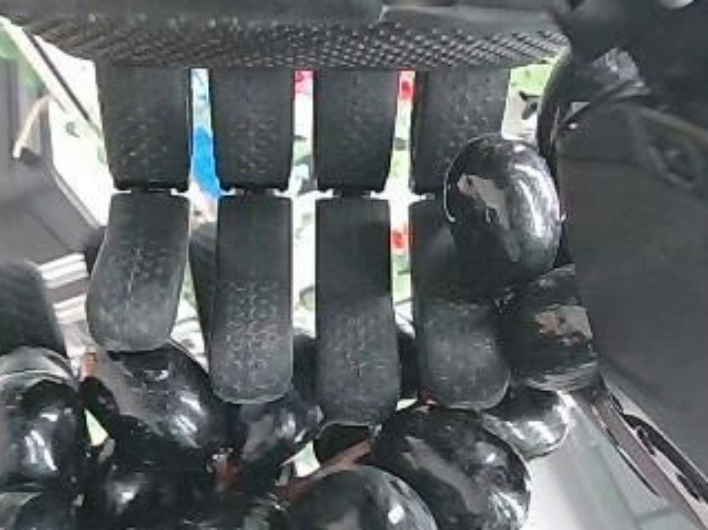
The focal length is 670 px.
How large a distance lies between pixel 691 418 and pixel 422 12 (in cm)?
5.6

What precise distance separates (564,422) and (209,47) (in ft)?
0.272

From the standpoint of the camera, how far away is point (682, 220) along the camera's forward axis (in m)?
0.070

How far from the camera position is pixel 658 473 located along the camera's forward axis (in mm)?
97

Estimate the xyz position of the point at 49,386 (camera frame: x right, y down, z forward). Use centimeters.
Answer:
(-5.2, 2.1, 10.9)

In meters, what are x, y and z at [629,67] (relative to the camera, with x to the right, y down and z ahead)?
(0.027, -0.020, 0.070)

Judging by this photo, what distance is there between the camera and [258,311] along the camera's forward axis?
12.0 centimetres

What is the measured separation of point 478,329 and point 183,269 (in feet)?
0.175

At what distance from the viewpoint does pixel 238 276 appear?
12.2cm

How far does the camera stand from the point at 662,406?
8.4cm

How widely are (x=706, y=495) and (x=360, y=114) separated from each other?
78mm

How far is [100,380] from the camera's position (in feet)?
0.349

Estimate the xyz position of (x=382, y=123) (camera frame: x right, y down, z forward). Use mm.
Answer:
(5, -26, 123)

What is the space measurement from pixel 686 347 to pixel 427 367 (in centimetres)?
4.6

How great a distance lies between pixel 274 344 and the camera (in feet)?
0.386

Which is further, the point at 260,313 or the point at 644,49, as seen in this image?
the point at 260,313

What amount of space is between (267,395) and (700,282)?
69 millimetres

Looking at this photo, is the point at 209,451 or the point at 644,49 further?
the point at 209,451

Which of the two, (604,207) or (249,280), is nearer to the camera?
(604,207)

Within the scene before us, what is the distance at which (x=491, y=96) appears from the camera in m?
0.117

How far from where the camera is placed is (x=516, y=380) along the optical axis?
113 mm
